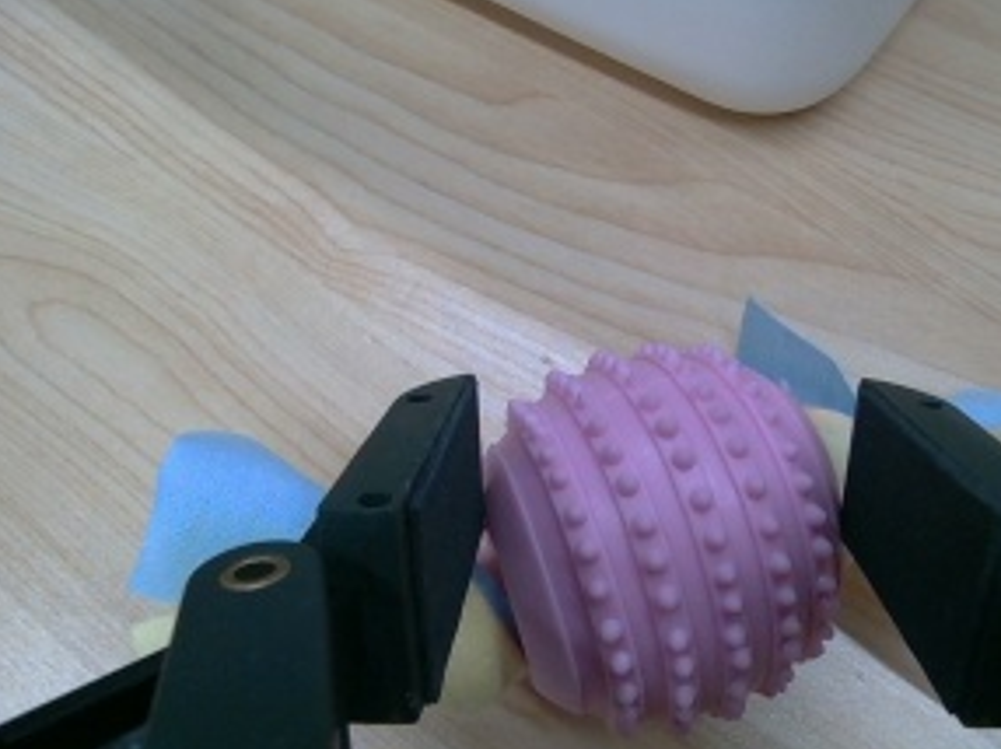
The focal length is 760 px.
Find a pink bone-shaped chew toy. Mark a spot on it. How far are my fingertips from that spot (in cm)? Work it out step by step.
Where the fingertips would meet: at (664, 453), depth: about 11.2 cm
Pink bone-shaped chew toy: at (659, 470), depth: about 9.3 cm
Forward = object depth - fingertip depth = 9.3 - 11.2 = -1.9 cm
Right of the fingertips: about -0.2 cm
Down from the fingertips: about 0.1 cm
Distance = sqrt(forward^2 + right^2 + down^2) = sqrt((-1.9)^2 + (-0.2)^2 + 0.1^2) = 1.9 cm
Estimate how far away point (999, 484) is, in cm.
7.6
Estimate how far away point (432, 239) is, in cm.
19.0
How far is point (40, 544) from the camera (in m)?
0.152
